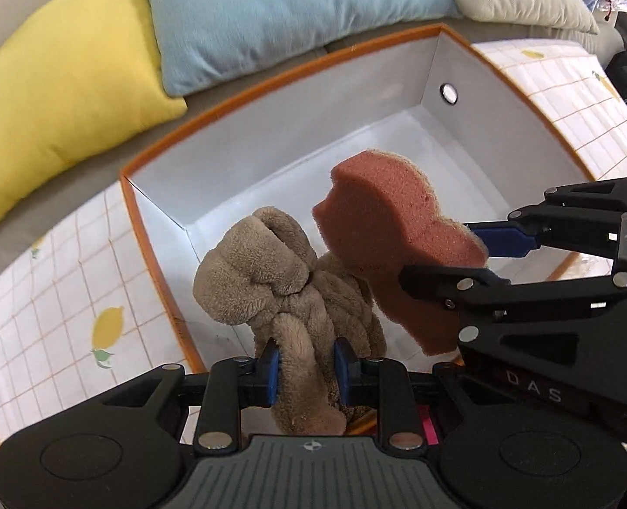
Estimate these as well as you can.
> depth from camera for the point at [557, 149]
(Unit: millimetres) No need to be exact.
188
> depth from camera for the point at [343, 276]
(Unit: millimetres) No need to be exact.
179
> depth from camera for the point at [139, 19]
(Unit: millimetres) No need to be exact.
295
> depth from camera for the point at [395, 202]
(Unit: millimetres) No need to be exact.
142
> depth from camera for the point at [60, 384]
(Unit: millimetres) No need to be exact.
257
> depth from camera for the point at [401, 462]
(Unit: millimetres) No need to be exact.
52
